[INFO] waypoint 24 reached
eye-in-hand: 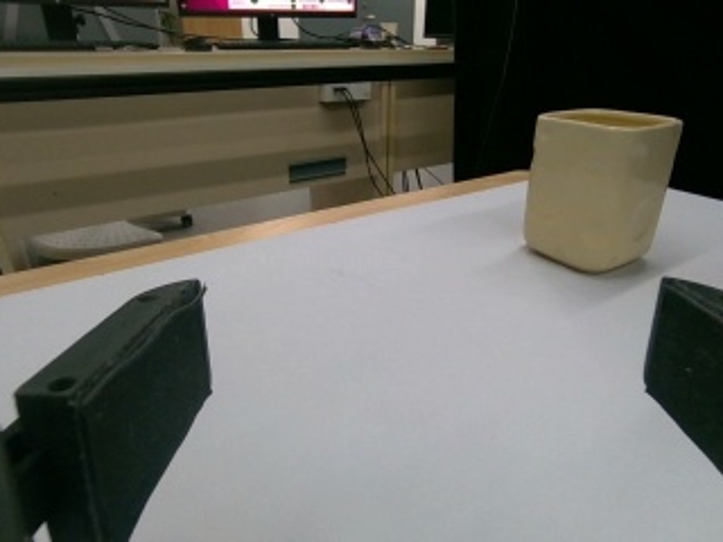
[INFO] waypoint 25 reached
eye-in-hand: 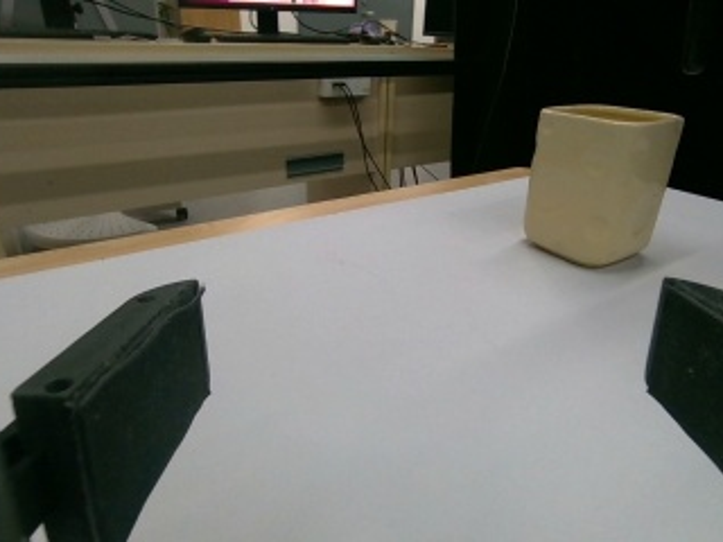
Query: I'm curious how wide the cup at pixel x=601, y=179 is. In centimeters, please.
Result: That'd be about 9.6 cm.
